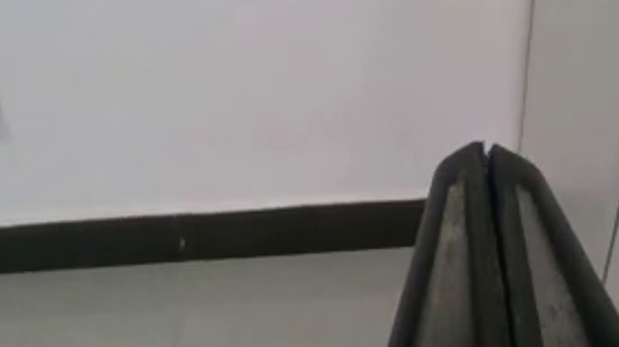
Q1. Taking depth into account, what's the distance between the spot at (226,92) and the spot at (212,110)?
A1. 22 millimetres.

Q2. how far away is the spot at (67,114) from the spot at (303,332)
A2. 289 millimetres.

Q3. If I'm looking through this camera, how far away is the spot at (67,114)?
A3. 684 millimetres.

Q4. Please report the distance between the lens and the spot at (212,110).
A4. 679 millimetres.

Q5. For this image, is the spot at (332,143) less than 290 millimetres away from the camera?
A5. No.

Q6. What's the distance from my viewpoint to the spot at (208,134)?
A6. 694 millimetres.

